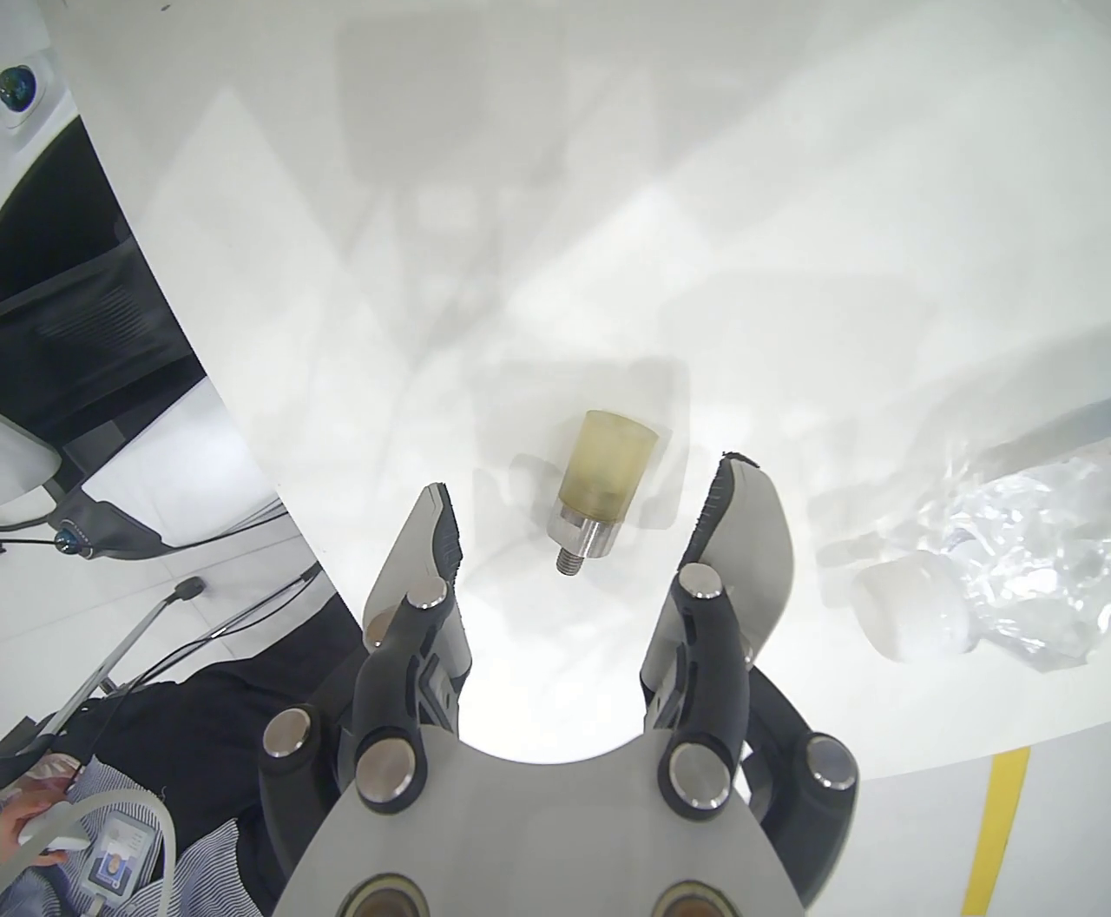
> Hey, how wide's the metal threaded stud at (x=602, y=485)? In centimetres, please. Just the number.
2.5
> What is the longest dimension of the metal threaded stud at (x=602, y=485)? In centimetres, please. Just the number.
6.2
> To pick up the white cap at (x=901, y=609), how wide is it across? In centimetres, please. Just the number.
3.1
